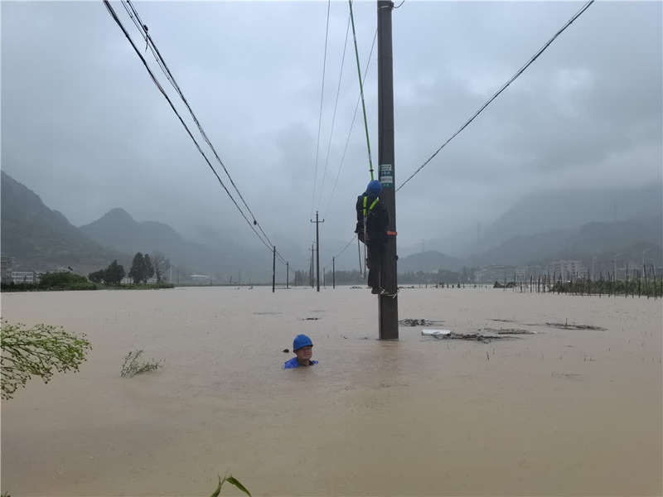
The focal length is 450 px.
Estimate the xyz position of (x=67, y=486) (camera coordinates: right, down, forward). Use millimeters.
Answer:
(-1342, 1212, 2287)

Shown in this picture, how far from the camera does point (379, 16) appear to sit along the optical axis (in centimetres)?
800

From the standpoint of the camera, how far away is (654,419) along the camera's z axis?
3.13 meters

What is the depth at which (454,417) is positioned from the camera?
322cm

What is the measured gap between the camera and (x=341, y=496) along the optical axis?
2166mm

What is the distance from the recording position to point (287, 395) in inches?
158

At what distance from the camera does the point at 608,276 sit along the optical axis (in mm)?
34812

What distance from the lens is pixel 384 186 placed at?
7684 mm

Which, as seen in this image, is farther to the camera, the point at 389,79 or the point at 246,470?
the point at 389,79

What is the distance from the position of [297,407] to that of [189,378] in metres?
1.71

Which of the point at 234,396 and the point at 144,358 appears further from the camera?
the point at 144,358

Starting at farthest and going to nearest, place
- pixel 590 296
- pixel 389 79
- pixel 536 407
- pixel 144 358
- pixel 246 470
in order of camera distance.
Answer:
1. pixel 590 296
2. pixel 389 79
3. pixel 144 358
4. pixel 536 407
5. pixel 246 470

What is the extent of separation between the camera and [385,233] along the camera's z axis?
7.30 meters

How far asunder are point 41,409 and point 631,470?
13.5ft

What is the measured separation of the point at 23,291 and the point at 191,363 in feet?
184

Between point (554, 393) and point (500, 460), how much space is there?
162 cm

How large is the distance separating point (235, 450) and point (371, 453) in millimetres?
814

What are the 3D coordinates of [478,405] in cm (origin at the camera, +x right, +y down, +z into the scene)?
(115, 122, 351)

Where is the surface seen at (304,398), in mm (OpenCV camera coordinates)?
(-232, 1297, 3877)

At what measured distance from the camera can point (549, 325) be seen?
9.40 m

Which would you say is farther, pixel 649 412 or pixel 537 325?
pixel 537 325

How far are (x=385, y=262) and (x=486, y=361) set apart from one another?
269cm

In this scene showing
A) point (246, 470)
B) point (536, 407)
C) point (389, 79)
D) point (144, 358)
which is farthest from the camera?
point (389, 79)
